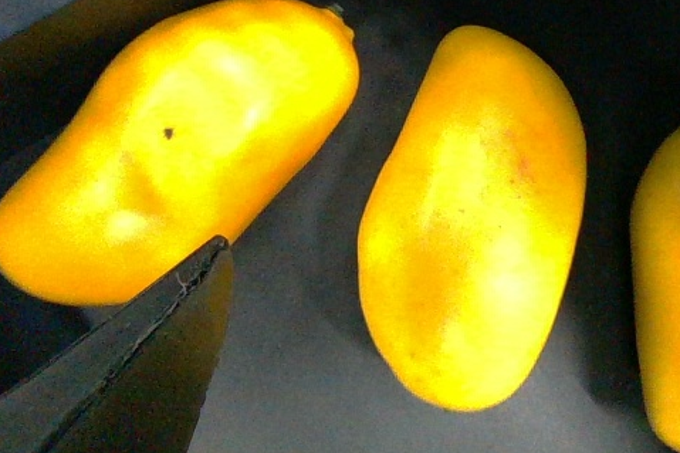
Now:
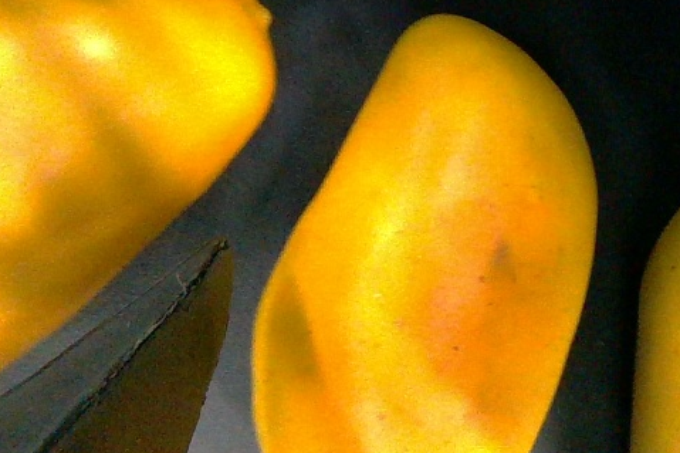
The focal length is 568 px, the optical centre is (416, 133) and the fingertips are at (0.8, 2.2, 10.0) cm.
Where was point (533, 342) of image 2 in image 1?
[549, 223]
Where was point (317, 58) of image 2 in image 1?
[381, 63]
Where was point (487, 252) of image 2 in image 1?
[514, 163]
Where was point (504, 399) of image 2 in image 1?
[534, 257]
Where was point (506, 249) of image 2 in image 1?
[525, 161]
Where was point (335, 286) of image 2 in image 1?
[415, 193]
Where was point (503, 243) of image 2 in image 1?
[523, 158]
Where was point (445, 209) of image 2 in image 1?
[483, 138]
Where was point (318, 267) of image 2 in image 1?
[402, 185]
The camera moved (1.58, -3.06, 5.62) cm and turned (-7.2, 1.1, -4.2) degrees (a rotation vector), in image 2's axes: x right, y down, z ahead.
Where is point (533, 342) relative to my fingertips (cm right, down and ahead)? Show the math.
Match in image 1: (549, 223)
Lens distortion: small
Corrected for the turn = (549, 223) rotated by (7.2, -1.1, 4.2) degrees = (532, 160)
Shift in y = 160 - 342 = -182 px
Pixels from centre = 160 - 133 = 27 px
Depth = (focal length * move down - pixels from centre * move ahead) / shift = (568 * (-3.06) - 27 * 5.62) / (-182) = (-1738.08 - 151.74) / (-182) = -1889.82 / (-182) = 10.4 cm
Right of the camera = (x - centre x) * depth / focal length = (533 - 416) * 10.4 / 568 = 2.1 cm
Down from the camera = (y - centre y) * depth / focal length = (342 - 133) * 10.4 / 568 = 3.8 cm
Offset = (right, down, depth) - fingertips = (2.1, 3.8, 10.4) - (0.8, 2.2, 10.0) = (1.3, 1.6, 0.4) cm
Is that point where the fingertips would close? maybe
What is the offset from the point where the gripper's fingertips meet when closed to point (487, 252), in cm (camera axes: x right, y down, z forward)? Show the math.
Match in image 1: (514, 163)
Lens distortion: small
Corrected for the turn = (514, 163) rotated by (7.2, -1.1, 4.2) degrees = (503, 98)
Shift in y = 98 - 252 = -154 px
Pixels from centre = 98 - 133 = -35 px
Depth = (focal length * move down - pixels from centre * move ahead) / shift = (568 * (-3.06) - (-35) * 5.62) / (-154) = (-1738.08 - (-196.7)) / (-154) = -1541.38 / (-154) = 10.0 cm
Right of the camera = (x - centre x) * depth / focal length = (487 - 416) * 10.0 / 568 = 1.2 cm
Down from the camera = (y - centre y) * depth / focal length = (252 - 133) * 10.0 / 568 = 2.1 cm
Offset = (right, down, depth) - fingertips = (1.2, 2.1, 10.0) - (0.8, 2.2, 10.0) = (0.4, -0.1, 0.0) cm
Is that point where the fingertips would close? yes
